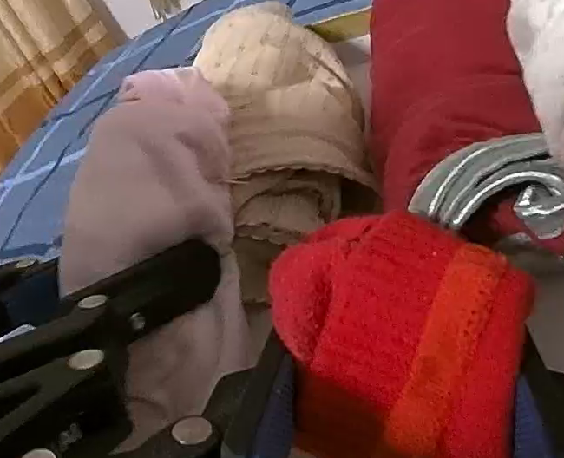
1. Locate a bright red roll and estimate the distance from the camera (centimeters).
<408, 350>, 9.4 centimetres
